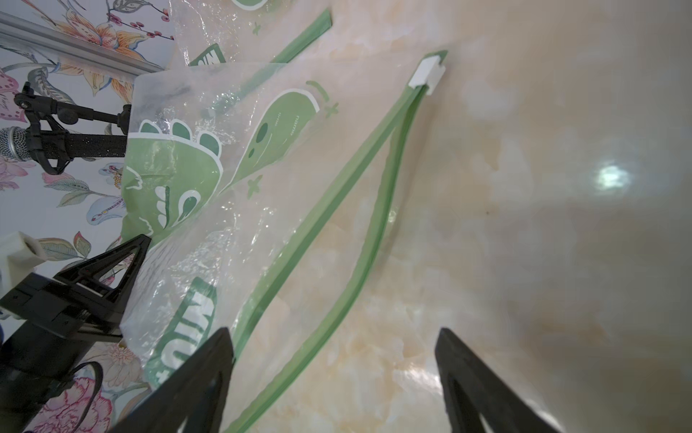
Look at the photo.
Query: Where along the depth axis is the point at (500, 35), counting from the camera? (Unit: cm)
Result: 10.7 centimeters
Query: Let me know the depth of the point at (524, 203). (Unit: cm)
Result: 10.0 centimeters
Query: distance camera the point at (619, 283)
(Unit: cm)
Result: 8.2 centimeters
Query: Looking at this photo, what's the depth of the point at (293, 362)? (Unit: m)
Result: 0.208 meters
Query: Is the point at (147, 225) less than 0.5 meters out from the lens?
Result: yes
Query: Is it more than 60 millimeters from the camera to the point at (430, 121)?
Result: yes
